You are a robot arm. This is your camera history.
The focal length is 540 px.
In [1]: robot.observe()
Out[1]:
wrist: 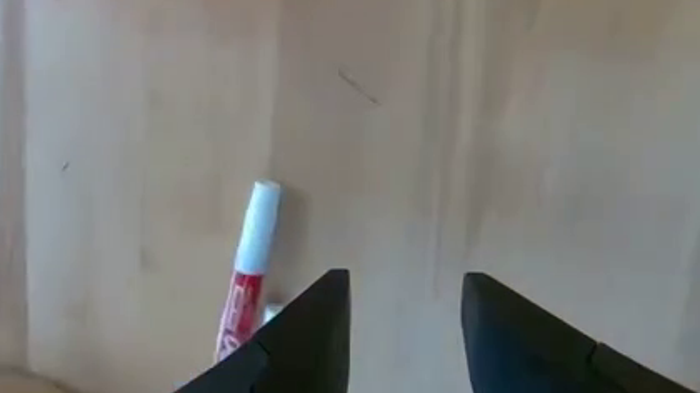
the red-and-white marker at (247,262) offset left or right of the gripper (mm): left by 49
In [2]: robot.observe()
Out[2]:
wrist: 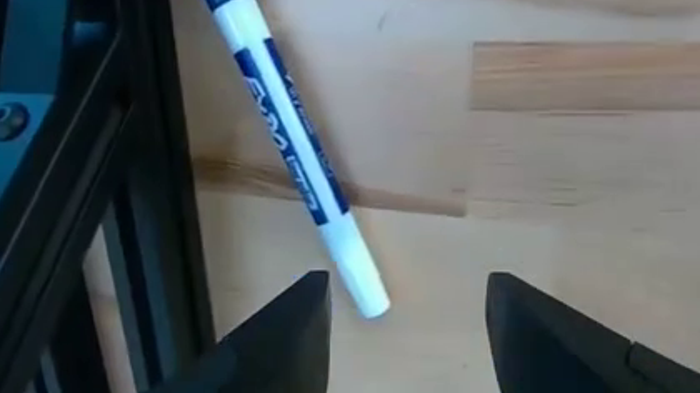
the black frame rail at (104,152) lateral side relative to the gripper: left
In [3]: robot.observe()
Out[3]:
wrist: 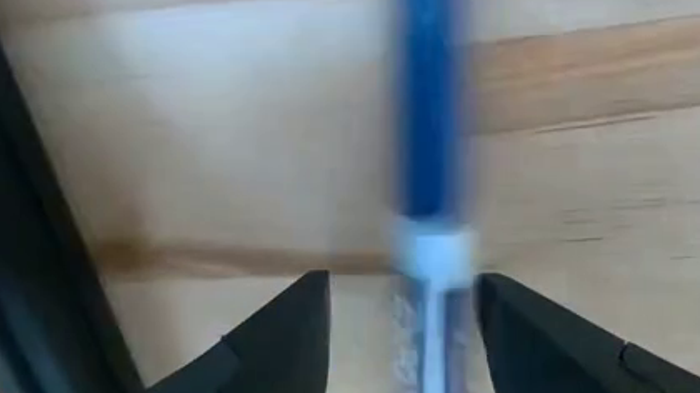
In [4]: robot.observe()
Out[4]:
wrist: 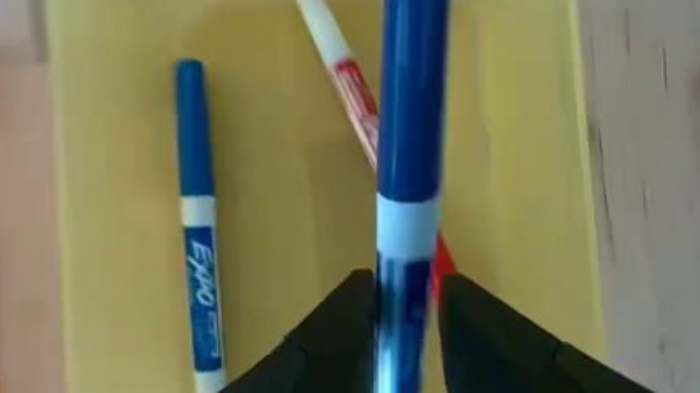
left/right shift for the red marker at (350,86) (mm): left by 16
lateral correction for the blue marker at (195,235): left
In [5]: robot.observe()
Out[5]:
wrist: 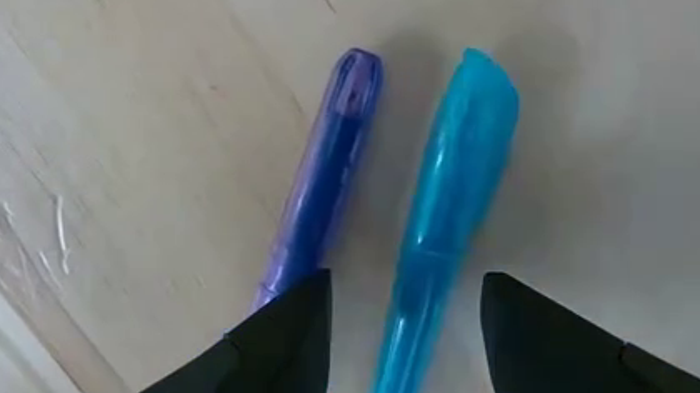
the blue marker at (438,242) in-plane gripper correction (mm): right by 5 / up by 10
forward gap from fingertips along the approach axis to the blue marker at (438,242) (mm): 7
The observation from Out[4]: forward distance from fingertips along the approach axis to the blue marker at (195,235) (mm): 67
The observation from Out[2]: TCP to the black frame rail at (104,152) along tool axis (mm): 36
